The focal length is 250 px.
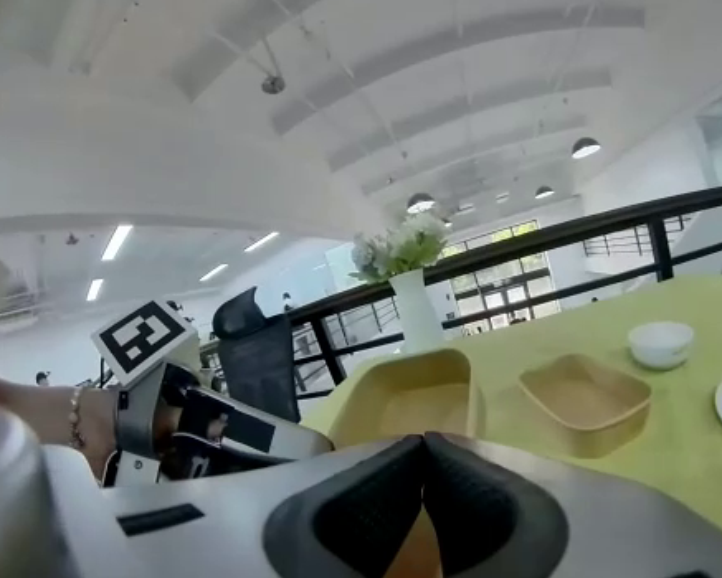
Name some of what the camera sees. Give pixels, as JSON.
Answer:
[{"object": "black railing", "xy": [661, 250]}, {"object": "small white bowl", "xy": [661, 344]}]

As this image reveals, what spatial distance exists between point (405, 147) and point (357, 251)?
462.3 centimetres

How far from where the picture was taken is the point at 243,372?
1.041 metres

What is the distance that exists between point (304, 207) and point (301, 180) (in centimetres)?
45.5

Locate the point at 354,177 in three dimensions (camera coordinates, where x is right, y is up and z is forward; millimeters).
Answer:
(-192, 2241, 4912)

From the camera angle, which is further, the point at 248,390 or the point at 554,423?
the point at 248,390

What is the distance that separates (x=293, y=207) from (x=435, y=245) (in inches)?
142.78

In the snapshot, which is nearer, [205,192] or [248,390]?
[248,390]

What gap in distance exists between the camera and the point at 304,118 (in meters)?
3.291

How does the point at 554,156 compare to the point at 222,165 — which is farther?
the point at 554,156

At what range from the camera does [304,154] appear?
4048 mm

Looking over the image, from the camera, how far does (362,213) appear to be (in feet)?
17.836

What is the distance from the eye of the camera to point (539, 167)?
13.974ft

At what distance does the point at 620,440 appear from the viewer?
0.131m

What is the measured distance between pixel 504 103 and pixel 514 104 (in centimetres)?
20.4

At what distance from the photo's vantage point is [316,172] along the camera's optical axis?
437.7 cm

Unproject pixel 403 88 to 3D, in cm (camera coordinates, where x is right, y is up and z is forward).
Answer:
(45.7, 286.1, 301.6)

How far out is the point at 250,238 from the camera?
5043 mm
